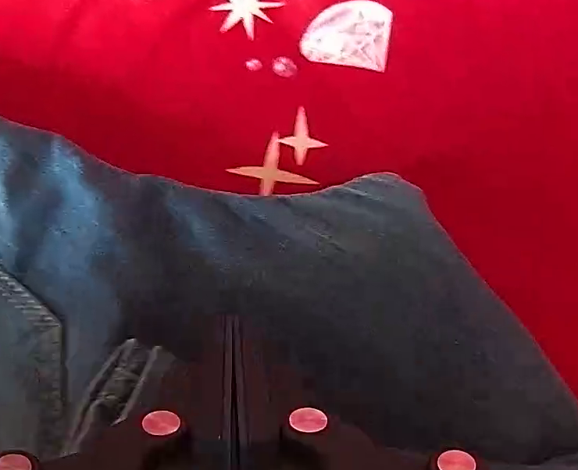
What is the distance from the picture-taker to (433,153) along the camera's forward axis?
0.163 m

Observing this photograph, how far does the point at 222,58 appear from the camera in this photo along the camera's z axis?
17.4 cm

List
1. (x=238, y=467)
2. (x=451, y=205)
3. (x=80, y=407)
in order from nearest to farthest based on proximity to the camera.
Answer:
1. (x=238, y=467)
2. (x=80, y=407)
3. (x=451, y=205)

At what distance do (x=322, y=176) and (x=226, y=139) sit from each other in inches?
1.42

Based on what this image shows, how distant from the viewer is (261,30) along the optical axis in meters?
0.176

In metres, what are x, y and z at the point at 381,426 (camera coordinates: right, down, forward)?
(0.026, 0.051, 0.121)

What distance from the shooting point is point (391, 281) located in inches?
4.98

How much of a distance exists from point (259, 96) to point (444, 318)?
0.330 ft

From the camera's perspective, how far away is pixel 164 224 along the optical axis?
13.5 centimetres

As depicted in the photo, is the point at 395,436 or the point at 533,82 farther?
the point at 533,82

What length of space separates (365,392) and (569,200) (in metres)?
0.107

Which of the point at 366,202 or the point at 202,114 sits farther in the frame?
the point at 202,114

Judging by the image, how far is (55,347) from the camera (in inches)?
4.91

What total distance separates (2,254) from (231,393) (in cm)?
9.3

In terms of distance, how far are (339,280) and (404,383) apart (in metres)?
0.033

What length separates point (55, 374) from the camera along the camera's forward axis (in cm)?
12.3

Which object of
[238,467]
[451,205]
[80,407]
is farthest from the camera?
[451,205]

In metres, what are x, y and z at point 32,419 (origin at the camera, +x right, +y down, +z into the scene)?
(-0.073, 0.056, 0.119)

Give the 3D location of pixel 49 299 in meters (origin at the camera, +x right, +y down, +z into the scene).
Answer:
(-0.070, 0.020, 0.128)

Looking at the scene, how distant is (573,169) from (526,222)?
32mm

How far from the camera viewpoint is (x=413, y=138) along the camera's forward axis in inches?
6.49

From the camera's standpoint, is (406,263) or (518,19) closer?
(406,263)

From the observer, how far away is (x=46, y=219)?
13.4 cm
